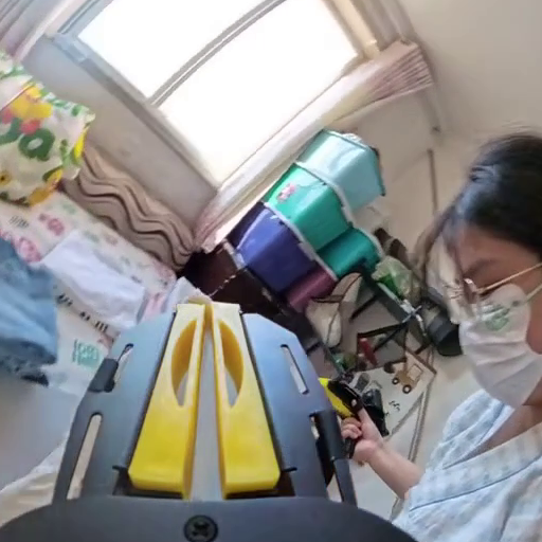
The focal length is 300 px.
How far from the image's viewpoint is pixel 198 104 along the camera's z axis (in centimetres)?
188.5

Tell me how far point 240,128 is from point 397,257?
144.9 cm

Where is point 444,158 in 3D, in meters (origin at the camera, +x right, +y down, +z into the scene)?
(1.649, -1.055, 2.487)

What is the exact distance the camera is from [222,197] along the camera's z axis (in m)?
2.04

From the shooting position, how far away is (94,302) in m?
0.90

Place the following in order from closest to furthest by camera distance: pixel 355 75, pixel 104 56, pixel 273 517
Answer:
pixel 273 517, pixel 104 56, pixel 355 75

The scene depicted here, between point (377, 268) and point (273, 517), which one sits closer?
point (273, 517)

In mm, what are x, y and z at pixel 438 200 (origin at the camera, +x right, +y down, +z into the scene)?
(1423, -598, 2305)

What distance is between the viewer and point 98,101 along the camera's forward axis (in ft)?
4.76

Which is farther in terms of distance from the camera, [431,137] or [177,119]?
[431,137]

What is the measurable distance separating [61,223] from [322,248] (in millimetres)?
1582

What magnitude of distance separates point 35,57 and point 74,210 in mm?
1006

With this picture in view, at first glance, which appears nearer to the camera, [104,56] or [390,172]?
[104,56]

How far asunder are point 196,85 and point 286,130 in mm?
712

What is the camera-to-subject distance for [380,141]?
92.85 inches

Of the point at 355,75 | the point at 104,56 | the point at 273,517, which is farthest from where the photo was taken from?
the point at 355,75

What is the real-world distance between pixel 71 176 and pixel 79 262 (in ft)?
1.95

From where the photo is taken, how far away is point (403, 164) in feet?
8.53

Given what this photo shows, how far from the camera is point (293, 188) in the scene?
1.88 metres

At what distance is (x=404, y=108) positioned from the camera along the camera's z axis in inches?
89.98

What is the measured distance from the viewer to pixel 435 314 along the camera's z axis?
5.475ft

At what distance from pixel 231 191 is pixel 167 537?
2091mm

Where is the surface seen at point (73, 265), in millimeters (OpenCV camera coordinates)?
(-688, -32, 892)
